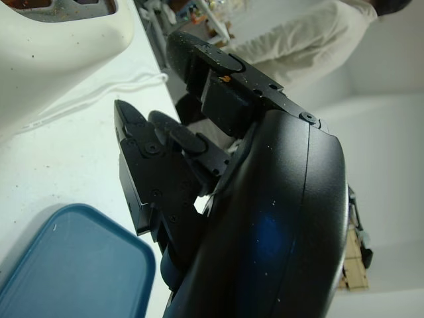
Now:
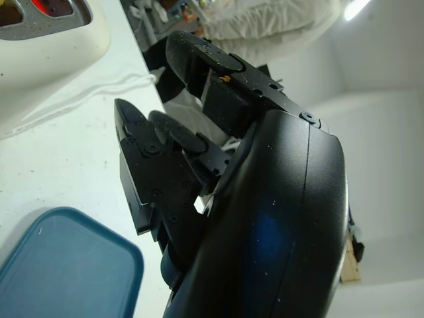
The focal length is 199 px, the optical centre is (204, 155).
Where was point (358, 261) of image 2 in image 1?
[366, 267]
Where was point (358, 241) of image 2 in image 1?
[366, 247]
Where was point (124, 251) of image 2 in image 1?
[137, 250]
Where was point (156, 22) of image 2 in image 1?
[165, 24]
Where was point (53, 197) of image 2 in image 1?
[68, 193]
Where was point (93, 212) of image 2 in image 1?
[106, 210]
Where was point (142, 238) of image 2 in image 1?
hidden
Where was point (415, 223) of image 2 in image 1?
out of view
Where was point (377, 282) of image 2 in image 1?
[385, 289]
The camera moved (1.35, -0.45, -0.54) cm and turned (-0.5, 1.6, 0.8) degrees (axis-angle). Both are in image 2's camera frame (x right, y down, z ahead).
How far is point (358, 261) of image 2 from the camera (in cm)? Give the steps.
Same point in image 1: (366, 267)
Lens distortion: small
Without the rotation = (366, 267) rotated by (0.5, -1.6, -0.8) degrees = (358, 260)
Disparity in y = 260 − 261 = -1 px, too small to triangulate
Depth ≈ 346.1 cm
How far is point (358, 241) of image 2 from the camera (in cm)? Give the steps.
Same point in image 1: (366, 247)
Lens distortion: small
Without the rotation = (366, 247) rotated by (0.5, -1.6, -0.8) degrees = (358, 241)
Disparity in x = 358 − 358 = 0 px, too small to triangulate
Depth ≈ 360.1 cm
